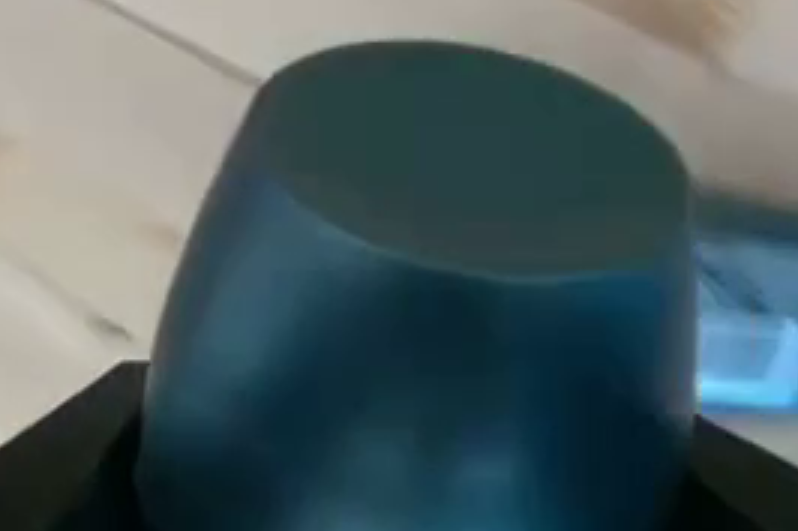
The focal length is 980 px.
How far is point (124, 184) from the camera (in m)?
0.240
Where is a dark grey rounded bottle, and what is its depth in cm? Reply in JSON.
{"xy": [421, 403], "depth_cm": 6.7}
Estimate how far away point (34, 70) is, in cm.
24.2
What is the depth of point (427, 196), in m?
0.071
